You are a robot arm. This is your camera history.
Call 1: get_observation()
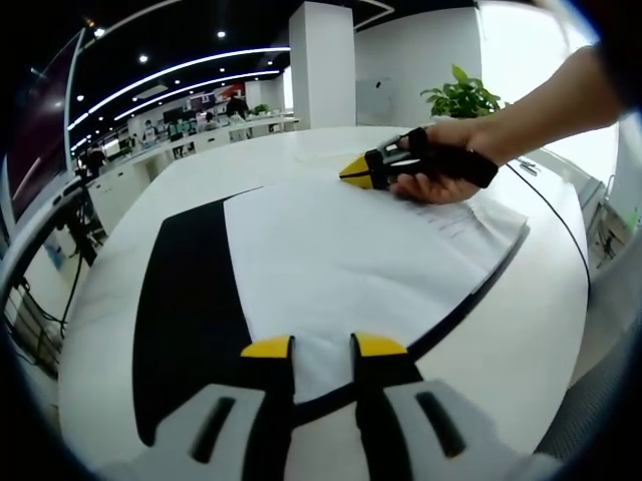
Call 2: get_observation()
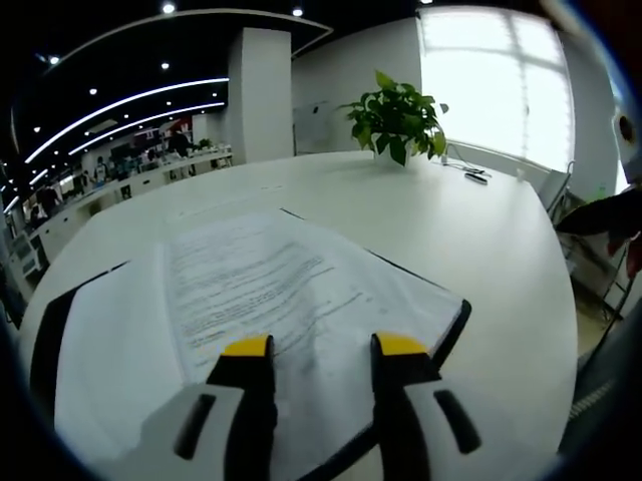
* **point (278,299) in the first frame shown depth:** 14.9 cm
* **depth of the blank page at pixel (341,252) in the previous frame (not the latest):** 18.8 cm
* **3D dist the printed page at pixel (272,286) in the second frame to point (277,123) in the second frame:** 293.8 cm
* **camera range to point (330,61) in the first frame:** 206.2 cm
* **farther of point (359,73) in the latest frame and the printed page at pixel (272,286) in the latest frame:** point (359,73) in the latest frame
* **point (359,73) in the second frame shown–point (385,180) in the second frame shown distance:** 270.4 cm
